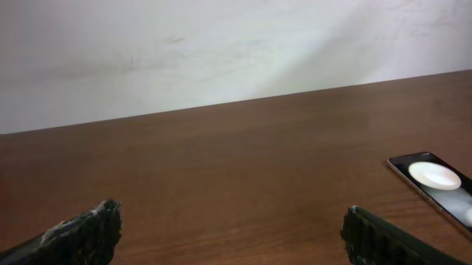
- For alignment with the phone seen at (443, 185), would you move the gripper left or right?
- right
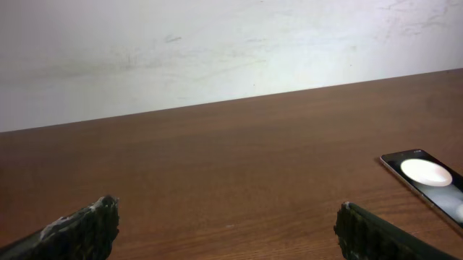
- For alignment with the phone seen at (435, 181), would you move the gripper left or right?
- right
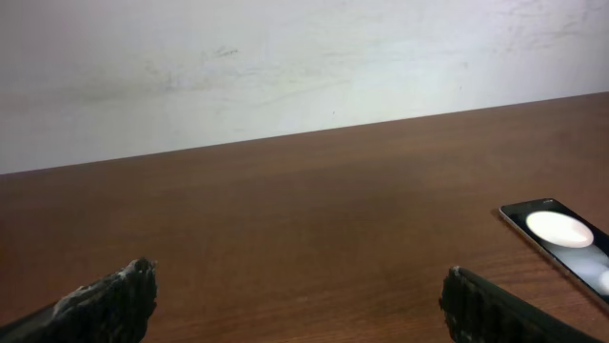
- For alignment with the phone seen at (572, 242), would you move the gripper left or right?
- right
